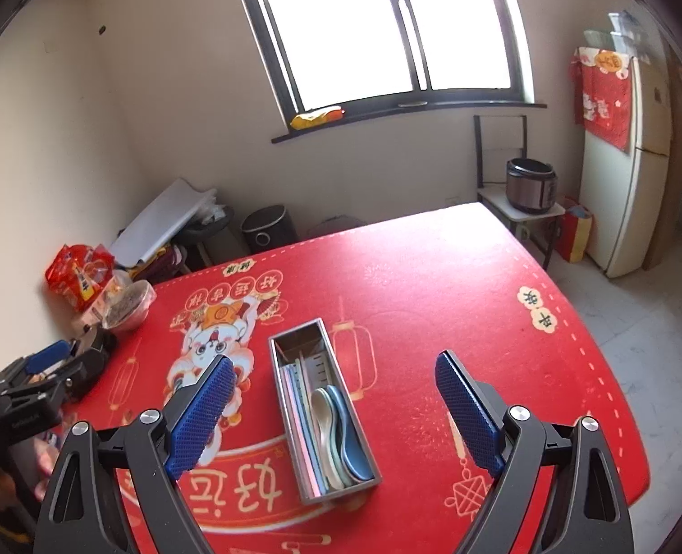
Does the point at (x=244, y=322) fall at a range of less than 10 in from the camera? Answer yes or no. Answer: no
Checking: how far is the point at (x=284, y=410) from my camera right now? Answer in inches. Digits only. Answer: 13.6
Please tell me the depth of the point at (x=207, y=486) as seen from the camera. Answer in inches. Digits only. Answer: 11.7
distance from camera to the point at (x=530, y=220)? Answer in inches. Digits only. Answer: 43.7
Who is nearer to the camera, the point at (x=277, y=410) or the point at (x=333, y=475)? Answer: point at (x=333, y=475)
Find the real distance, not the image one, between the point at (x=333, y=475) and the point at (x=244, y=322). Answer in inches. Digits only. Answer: 14.7
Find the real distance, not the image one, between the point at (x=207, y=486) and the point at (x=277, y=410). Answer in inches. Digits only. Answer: 6.9
